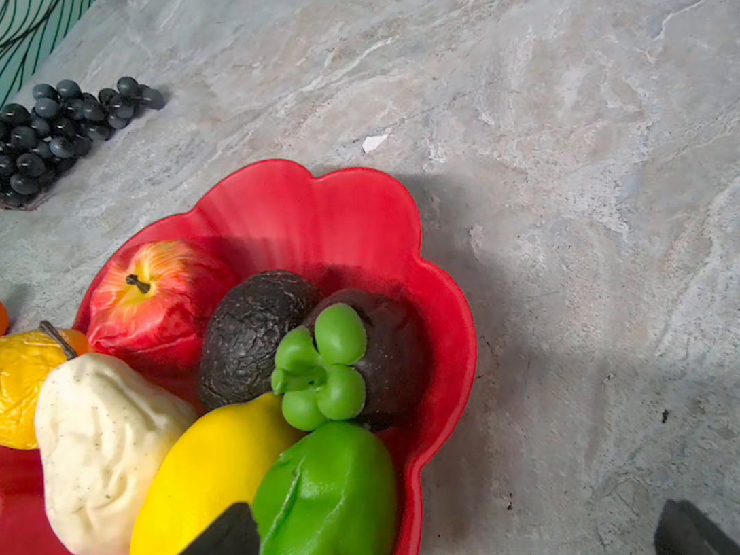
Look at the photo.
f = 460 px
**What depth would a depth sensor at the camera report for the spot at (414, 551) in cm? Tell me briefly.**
The depth is 15.6 cm.

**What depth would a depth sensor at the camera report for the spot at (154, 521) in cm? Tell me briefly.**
The depth is 19.6 cm.

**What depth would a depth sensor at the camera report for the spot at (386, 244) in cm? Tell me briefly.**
The depth is 24.7 cm.

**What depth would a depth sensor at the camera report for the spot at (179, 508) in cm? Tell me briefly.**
The depth is 19.1 cm.

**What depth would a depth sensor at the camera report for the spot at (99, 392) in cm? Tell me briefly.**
The depth is 22.5 cm.

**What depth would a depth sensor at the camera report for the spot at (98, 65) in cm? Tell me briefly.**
The depth is 61.1 cm.

